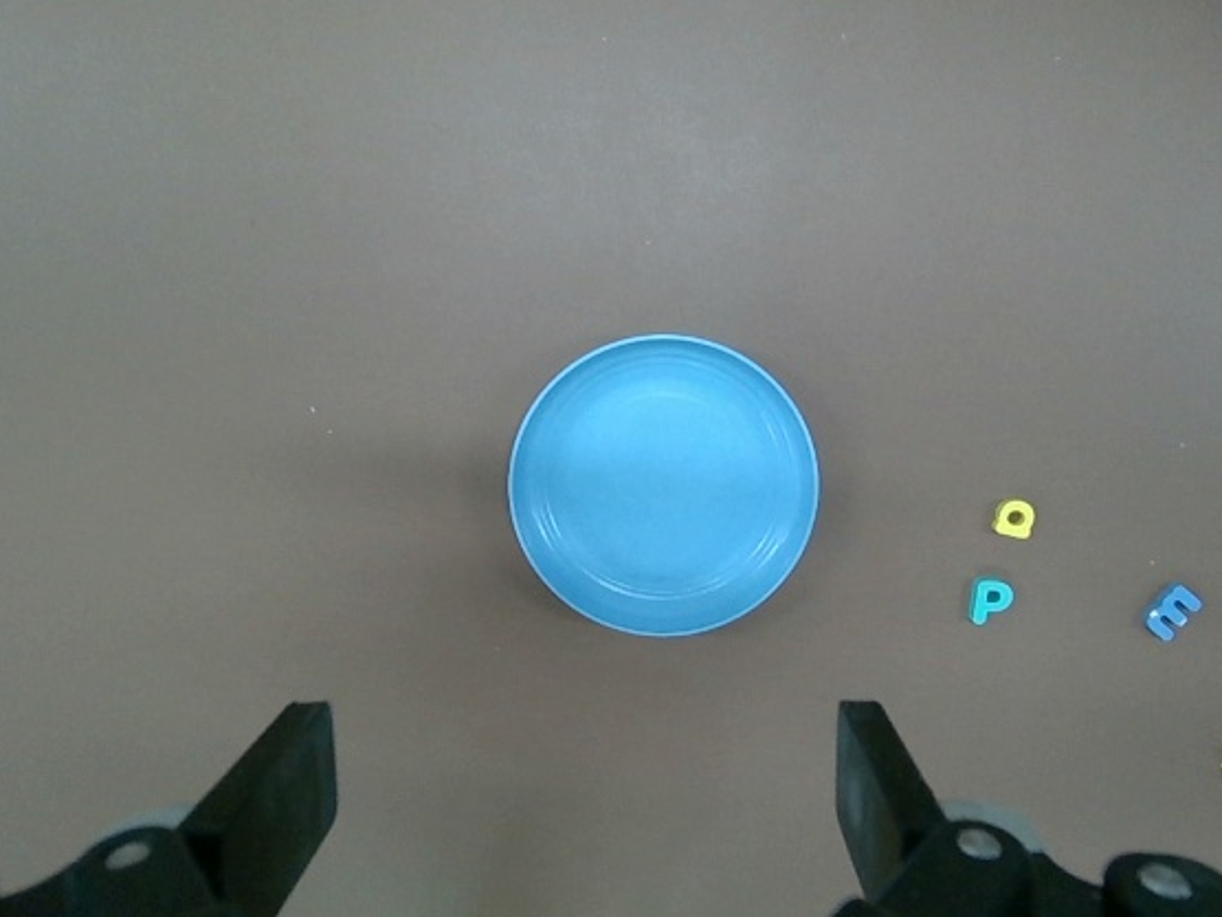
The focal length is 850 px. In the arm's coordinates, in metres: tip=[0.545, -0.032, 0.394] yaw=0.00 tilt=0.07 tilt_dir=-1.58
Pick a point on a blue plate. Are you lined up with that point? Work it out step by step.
Blue plate: pixel (662, 484)
Where the gripper would land: (626, 399)
Error right in the image ≈ 0.023 m
Error up in the image ≈ -0.057 m
Image right, in the arm's axes = (cos(yaw), sin(yaw)) = (cos(0.00), sin(0.00)) = (1.000, 0.000)
Image up, in the arm's axes = (-sin(yaw), cos(yaw)) = (0.000, 1.000)
Move = error right × image right + error up × image up = 0.023 × (1.000, 0.000) + (-0.057) × (0.000, 1.000) = (0.023, -0.057) m
Goal = tip + move = (0.545, -0.032) + (0.023, -0.057) = (0.568, -0.089) m
Length of the move = √(0.023² + (-0.057)²) = 0.061 m
Lined up (within 0.02 m)? 0.061 ≥ 0.02, so no
